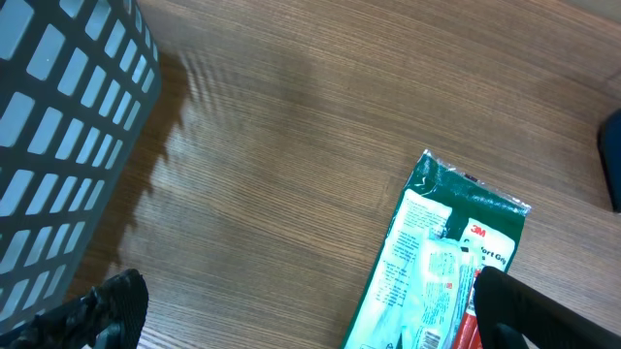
Prompt: Looking at this photo, what's the depth of the point at (x=491, y=299) in mm? A rough figure will do. Digits only.
Response: 84

Prompt: Find the depth of the point at (x=116, y=181). Answer in mm. A rough figure will do. Digits only.
Response: 306

Prompt: What's the 3D distance the point at (x=307, y=208) to the point at (x=491, y=299) in mm? A rough figure will do. Digits only.
Response: 243

